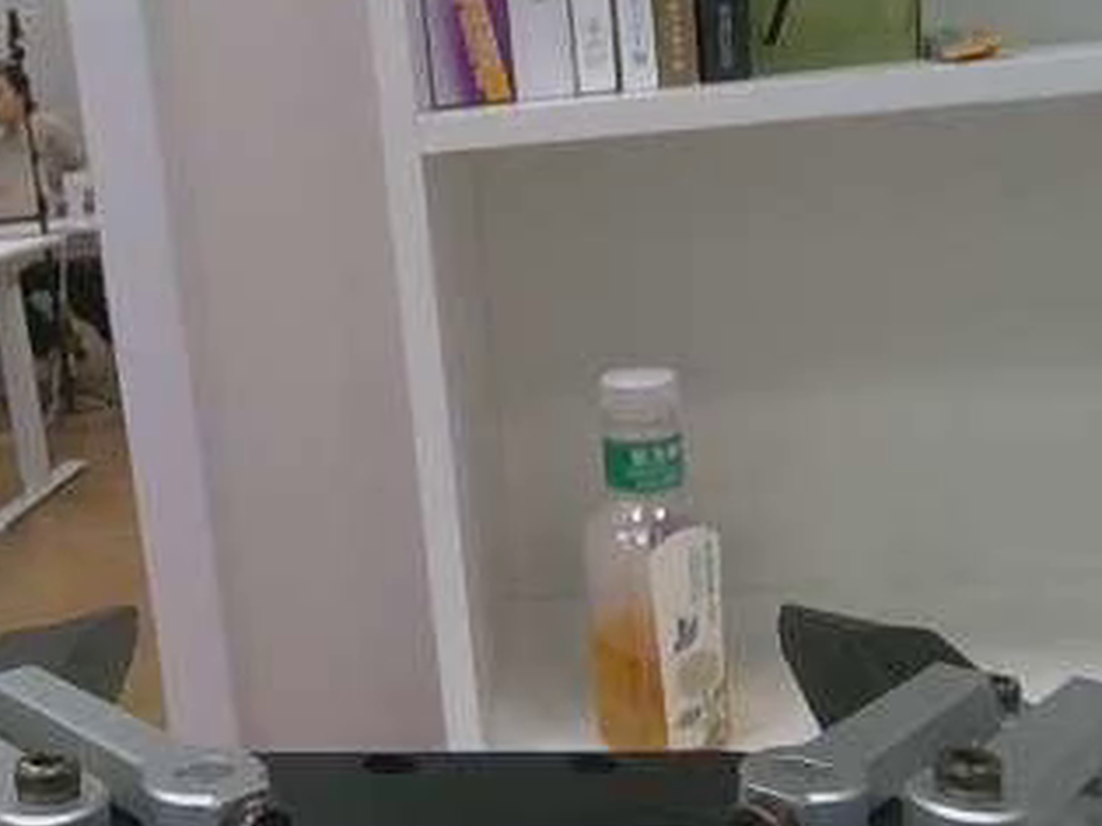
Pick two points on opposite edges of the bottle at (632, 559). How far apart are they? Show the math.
Physical size ≈ 6.9 cm
Edge pixels: (584, 563), (720, 554)
Apparent size = sqrt((720 - 584)^2 + (563 - 554)^2) = 136 px
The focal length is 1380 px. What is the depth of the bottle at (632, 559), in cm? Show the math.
Distance from the camera = focal length * physical size / apparent size = 1380 * 6.9 / 136 = 70.0 cm
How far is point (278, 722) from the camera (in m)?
1.01
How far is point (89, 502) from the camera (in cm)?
373.2
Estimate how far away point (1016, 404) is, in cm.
87.0
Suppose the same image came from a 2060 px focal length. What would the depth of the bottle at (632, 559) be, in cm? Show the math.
Distance from the camera = focal length * physical size / apparent size = 2060 * 6.9 / 136 = 104.5 cm
